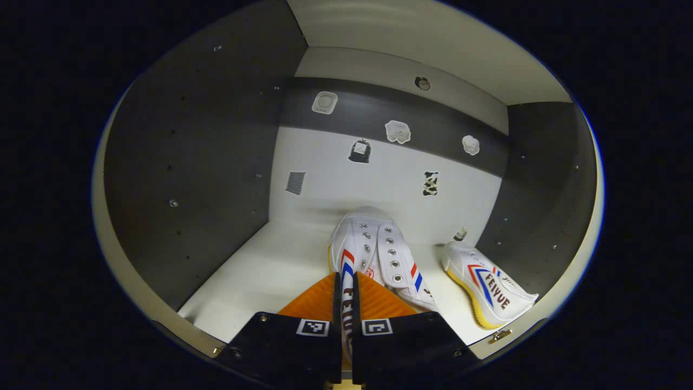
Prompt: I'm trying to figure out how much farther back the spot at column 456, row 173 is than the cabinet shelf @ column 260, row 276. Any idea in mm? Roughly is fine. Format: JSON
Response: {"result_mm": 121}

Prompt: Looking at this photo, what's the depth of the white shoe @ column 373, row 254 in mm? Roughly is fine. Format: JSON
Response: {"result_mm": 167}

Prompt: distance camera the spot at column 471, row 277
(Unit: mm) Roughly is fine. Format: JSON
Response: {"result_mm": 165}

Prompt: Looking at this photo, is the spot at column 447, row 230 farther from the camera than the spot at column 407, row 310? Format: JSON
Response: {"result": true}

